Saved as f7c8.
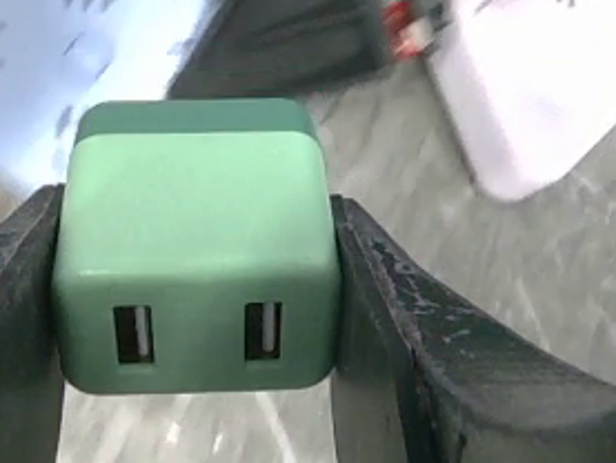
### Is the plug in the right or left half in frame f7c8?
Left.

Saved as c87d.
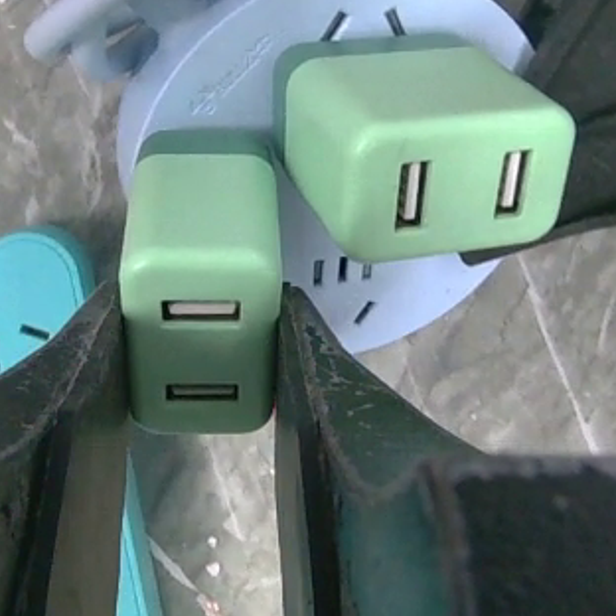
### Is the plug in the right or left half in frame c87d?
Right.

